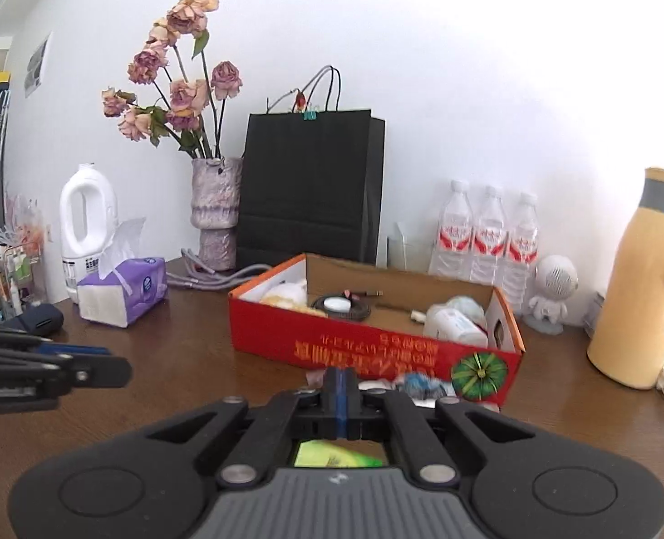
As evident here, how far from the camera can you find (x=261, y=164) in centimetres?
59.7

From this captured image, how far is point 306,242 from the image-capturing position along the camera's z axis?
0.591 meters

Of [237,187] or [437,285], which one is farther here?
[237,187]

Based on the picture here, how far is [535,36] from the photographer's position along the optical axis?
439 millimetres

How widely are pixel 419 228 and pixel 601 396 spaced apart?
43.3 cm

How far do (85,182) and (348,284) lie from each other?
1.601ft

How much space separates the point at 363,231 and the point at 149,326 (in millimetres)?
365

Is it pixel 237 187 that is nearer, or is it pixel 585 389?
pixel 585 389

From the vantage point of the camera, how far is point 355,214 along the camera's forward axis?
0.542 metres

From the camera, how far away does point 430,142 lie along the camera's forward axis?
576mm

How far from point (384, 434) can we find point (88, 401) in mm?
328

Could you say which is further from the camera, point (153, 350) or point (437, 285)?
point (437, 285)

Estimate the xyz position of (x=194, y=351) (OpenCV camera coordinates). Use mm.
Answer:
(-170, 98, 383)

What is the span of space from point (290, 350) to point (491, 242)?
1.240 ft

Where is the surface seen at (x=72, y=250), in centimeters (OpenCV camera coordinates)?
(-42.9, -4.0, 43.6)

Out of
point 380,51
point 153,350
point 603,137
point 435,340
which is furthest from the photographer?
point 380,51

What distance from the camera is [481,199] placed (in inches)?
21.48

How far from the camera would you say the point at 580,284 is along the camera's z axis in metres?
0.519

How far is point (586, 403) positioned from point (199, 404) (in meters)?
0.438

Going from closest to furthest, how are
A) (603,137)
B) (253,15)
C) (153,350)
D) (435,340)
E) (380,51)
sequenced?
(435,340) → (153,350) → (603,137) → (380,51) → (253,15)

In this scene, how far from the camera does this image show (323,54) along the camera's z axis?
1.979 feet

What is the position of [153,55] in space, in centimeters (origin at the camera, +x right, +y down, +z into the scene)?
(-31.9, -39.0, 45.1)

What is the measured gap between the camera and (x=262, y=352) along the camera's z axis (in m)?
0.382
